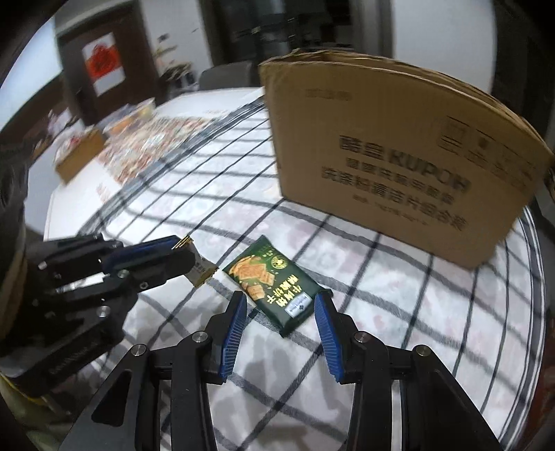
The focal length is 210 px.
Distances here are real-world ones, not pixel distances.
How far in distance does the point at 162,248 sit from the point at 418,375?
0.15m

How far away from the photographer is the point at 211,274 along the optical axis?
6.13 inches

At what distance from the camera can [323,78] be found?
0.11 meters

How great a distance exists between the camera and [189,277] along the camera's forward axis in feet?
0.48

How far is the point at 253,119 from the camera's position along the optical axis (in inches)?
16.73

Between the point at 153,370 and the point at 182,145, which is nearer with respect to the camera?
the point at 153,370

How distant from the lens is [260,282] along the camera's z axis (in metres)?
0.17

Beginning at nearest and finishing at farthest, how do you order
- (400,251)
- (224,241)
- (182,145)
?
(400,251)
(224,241)
(182,145)

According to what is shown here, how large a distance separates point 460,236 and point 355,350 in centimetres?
14.8

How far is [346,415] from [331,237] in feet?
0.52

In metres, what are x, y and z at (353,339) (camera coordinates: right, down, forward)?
(0.029, 0.040, 0.076)

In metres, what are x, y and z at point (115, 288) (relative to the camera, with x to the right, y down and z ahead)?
(-0.081, 0.024, 0.080)

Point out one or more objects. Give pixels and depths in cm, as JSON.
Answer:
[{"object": "green cracker packet", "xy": [277, 288], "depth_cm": 16.7}, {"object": "small foil snack packet", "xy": [199, 269], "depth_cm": 14.5}]

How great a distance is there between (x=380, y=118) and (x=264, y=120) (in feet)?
1.18

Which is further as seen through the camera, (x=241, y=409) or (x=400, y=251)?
(x=400, y=251)

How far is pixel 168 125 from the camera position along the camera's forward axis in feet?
1.77

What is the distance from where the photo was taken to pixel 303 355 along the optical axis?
0.469 feet

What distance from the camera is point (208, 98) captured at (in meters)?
0.68
